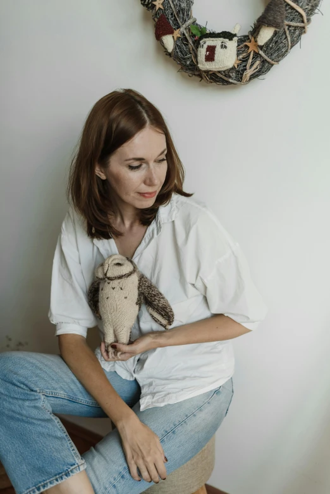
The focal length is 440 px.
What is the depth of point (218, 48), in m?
0.99
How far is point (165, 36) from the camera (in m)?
1.06
